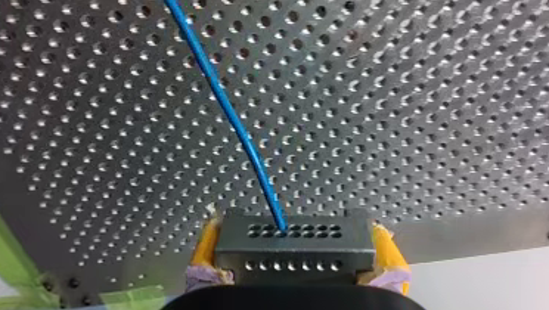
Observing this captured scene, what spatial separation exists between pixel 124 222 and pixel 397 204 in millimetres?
261

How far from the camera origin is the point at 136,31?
1.063 ft

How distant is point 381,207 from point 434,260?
0.102 metres

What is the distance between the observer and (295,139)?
0.375 metres

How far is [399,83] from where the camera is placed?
1.138ft

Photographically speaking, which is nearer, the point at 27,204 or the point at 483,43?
the point at 483,43

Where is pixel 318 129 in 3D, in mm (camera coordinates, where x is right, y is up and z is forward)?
(36, 21, 369)

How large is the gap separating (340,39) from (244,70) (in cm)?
7.5

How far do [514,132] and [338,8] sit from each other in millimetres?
188

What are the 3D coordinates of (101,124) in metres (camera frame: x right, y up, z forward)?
(-0.140, 0.024, 0.366)

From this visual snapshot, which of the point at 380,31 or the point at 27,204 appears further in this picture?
the point at 27,204

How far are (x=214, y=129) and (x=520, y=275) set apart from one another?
0.373 m

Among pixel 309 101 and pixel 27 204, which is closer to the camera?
pixel 309 101

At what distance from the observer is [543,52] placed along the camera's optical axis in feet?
1.093

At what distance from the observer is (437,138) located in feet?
1.230

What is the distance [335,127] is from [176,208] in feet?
0.551

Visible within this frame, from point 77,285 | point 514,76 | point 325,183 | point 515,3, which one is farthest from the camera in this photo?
point 77,285

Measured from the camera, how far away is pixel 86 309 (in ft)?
1.716

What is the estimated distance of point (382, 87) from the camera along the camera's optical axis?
349mm

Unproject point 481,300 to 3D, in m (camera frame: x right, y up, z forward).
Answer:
(0.242, -0.169, 0.507)

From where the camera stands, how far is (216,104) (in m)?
0.356

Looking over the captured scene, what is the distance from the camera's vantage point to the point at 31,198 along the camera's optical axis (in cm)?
40.9

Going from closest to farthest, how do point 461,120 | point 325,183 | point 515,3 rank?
1. point 515,3
2. point 461,120
3. point 325,183
